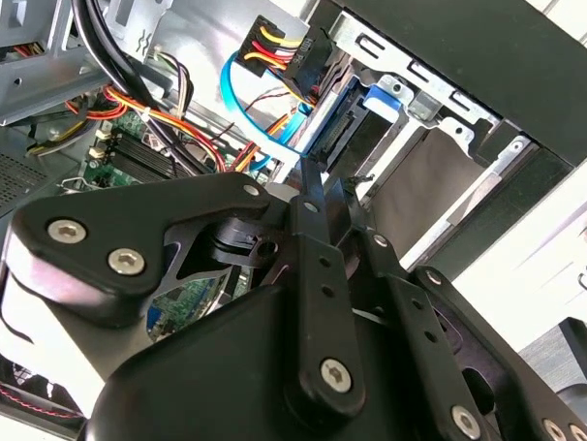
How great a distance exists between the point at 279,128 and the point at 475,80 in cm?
15.3

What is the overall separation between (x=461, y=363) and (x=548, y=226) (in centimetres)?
35.1

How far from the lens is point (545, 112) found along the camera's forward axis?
6.21 inches

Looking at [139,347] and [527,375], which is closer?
[139,347]

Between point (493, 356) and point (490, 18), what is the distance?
0.402 ft

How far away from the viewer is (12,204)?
30.0 cm

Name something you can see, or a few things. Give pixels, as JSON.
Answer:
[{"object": "blue cable", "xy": [248, 129]}]

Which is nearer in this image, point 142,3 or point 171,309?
point 142,3

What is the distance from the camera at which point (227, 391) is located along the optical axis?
61 millimetres

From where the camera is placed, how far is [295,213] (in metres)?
0.112

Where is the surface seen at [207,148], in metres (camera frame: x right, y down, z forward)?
(-0.063, -0.052, 0.278)

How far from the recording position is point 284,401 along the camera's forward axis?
0.208 ft

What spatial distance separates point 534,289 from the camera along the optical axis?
41.9 cm

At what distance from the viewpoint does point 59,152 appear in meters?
0.373

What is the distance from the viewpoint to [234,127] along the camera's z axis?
1.171 ft

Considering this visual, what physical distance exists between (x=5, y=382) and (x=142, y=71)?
289 millimetres

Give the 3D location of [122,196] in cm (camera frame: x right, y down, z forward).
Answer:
(-3.8, -0.5, 8.4)

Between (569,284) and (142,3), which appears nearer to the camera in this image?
(142,3)
